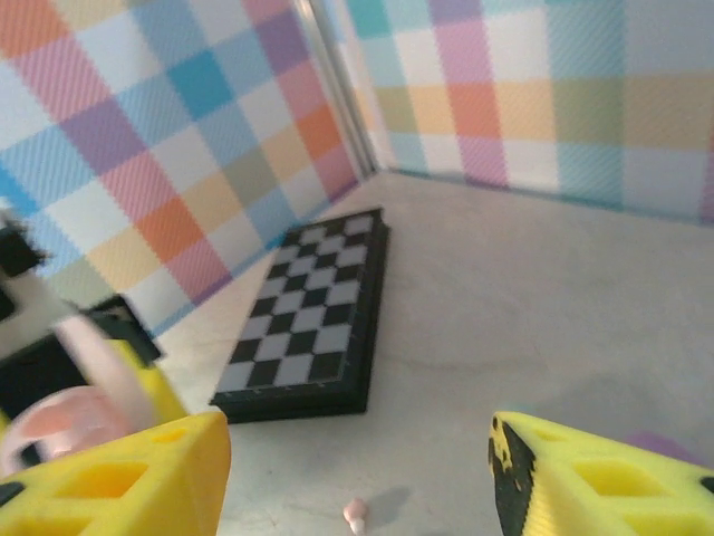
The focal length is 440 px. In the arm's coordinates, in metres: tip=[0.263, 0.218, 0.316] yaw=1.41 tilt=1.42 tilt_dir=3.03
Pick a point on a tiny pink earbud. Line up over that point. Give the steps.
Tiny pink earbud: pixel (356, 514)
Where the gripper would land: below the picture
Gap right in the picture ≈ -0.097 m
Gap up in the picture ≈ 0.130 m
Picture right, in the arm's axes = (cos(yaw), sin(yaw)) = (cos(1.41), sin(1.41)) = (0.160, 0.987)
Picture up, in the arm's axes = (-sin(yaw), cos(yaw)) = (-0.987, 0.160)
Move = gap right · picture right + gap up · picture up = -0.097 · (0.160, 0.987) + 0.130 · (-0.987, 0.160) = (-0.144, -0.075) m
Goal = tip + move = (0.263, 0.218) + (-0.144, -0.075) = (0.119, 0.143) m
Distance to move = √((-0.144)² + (-0.075)²) = 0.162 m
Lined up to begin with (within 0.02 m)? 0.162 ≥ 0.02, so no
